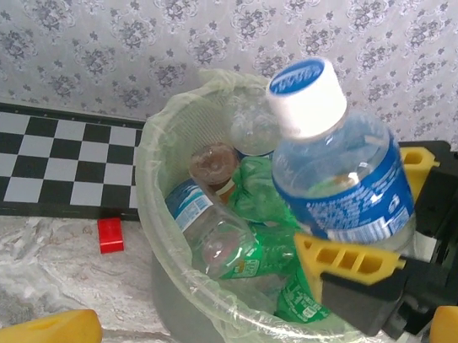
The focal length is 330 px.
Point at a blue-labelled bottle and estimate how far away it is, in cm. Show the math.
Position in the image: (344, 173)
Edges: (308, 59), (356, 242)
Size in pixels = √((356 − 308)² + (242 − 59)²) = 189 px
Real size ≈ 9.0 cm
Depth = focal length × real size ÷ size in pixels = 330 × 9.0 ÷ 189 = 15.7 cm
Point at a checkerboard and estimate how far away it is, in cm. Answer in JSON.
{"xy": [62, 161], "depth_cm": 49.7}
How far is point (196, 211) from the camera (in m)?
0.271
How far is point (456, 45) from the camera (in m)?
0.591
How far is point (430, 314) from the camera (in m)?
0.149
